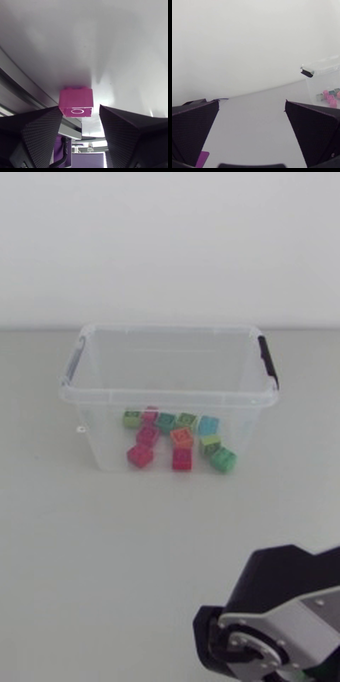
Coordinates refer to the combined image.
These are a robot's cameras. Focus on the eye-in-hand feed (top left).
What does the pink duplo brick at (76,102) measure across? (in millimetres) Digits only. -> 35
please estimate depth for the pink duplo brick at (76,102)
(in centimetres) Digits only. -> 10.6
